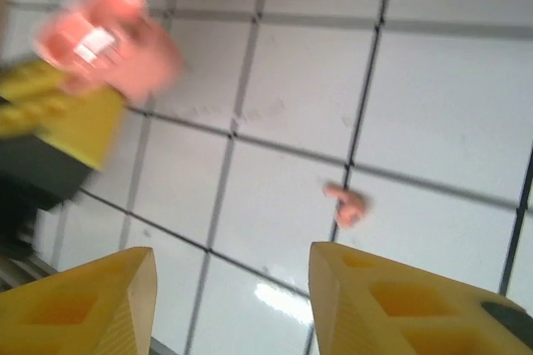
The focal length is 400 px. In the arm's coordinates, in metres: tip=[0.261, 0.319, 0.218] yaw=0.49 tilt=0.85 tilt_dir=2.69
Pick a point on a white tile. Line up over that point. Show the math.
White tile: at (455, 100)
Going straight down, the gripper lands at: (402, 218)
Offset right in the image ≈ 0.038 m
Offset up in the image ≈ 0.071 m
Image right, in the arm's axes = (cos(yaw), sin(yaw)) = (cos(0.49), sin(0.49)) = (0.882, 0.471)
Image up, in the arm's axes = (-sin(yaw), cos(yaw)) = (-0.471, 0.882)
Move = offset right × image right + offset up × image up = 0.038 × (0.882, 0.471) + 0.071 × (-0.471, 0.882) = (0.000, 0.081) m
Goal = tip + move = (0.261, 0.319) + (0.000, 0.081) = (0.261, 0.400) m
Distance to move = √(0.000² + 0.081²) = 0.081 m
Lined up already (within 0.02 m)? 0.081 ≥ 0.02, so no
